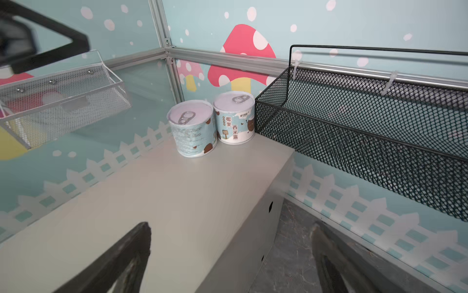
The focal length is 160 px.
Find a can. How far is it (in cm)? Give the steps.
Location: (190, 116)
Opposite edges: (186, 101), (203, 155)
Apparent span = √((203 − 186)² + (155 − 101)²) = 57 px
Physical span ≈ 9.3 cm
Depth = focal length × physical span / apparent span = 160 × 9.3 / 57 = 26.1 cm
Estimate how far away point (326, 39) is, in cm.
34.5
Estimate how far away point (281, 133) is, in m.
0.304
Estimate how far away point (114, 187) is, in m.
0.240
